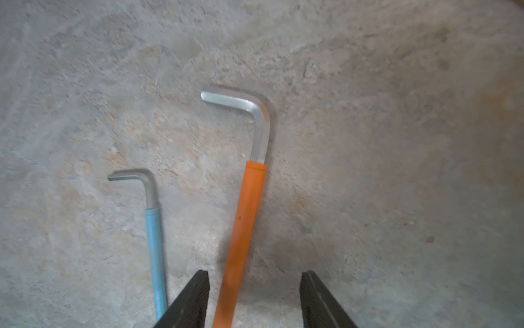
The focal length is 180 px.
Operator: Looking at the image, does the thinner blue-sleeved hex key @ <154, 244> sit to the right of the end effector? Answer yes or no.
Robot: No
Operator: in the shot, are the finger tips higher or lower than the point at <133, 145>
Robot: Lower
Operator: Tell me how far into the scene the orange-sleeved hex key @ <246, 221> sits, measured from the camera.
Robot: Approx. 0.097 m
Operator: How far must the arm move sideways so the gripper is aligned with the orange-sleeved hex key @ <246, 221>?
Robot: Left 0.005 m
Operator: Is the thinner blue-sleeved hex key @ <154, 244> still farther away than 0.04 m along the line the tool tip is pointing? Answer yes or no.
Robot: No
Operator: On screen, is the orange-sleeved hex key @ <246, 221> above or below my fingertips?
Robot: Above
